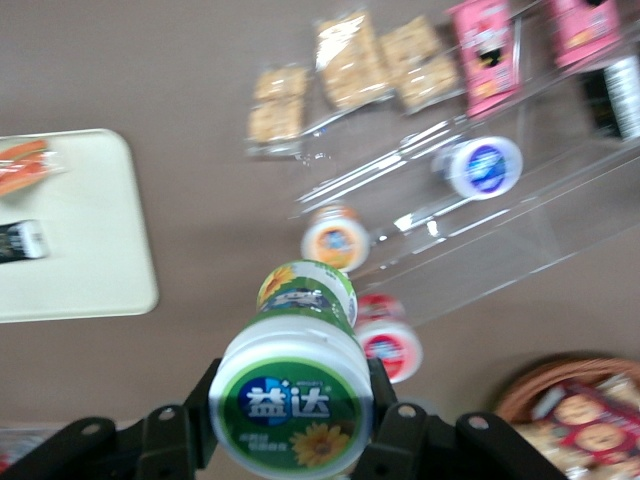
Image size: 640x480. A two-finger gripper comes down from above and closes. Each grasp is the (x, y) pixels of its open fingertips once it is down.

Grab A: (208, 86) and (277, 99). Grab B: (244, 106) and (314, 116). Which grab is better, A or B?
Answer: B

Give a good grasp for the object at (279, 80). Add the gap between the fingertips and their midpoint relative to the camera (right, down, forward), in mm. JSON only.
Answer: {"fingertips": [[247, 106], [312, 115]], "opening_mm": 82, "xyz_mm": [-56, -161, 479]}

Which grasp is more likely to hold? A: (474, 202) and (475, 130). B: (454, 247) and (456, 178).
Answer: A

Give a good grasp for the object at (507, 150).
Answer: [[463, 206], [487, 126]]

